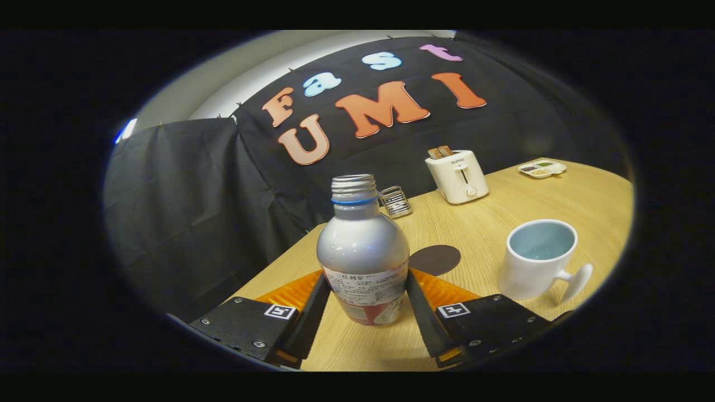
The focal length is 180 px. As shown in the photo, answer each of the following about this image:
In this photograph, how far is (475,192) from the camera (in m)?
0.39

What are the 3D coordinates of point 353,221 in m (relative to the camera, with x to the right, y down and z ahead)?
(-0.004, 0.009, 0.107)

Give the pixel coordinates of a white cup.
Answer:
(537, 259)

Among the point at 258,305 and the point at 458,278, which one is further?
the point at 458,278

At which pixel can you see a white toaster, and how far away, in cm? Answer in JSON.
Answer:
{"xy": [457, 176], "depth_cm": 40.7}

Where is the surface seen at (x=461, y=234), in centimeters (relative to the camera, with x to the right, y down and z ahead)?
(18.6, 5.4, 29.8)

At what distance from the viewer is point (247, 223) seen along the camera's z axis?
0.90 metres

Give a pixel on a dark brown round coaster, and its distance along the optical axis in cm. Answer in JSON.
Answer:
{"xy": [434, 259], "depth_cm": 26.5}

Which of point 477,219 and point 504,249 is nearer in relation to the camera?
point 504,249

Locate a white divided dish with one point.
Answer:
[542,167]

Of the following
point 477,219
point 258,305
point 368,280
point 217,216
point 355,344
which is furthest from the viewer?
point 217,216

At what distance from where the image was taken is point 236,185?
2.839 ft

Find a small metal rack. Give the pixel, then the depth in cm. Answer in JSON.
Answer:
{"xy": [395, 201], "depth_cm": 51.8}

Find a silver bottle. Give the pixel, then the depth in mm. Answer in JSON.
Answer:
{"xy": [363, 251], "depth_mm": 100}

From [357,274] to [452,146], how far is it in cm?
75.7

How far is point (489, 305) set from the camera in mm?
62

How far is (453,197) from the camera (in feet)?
1.38

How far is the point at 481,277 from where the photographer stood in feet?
0.59

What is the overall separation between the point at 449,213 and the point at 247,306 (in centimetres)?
42.7

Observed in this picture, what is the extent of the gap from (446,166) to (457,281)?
327 millimetres

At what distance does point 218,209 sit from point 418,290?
102.3 cm

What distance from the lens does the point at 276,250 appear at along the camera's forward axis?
3.178 feet

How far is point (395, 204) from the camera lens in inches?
20.30
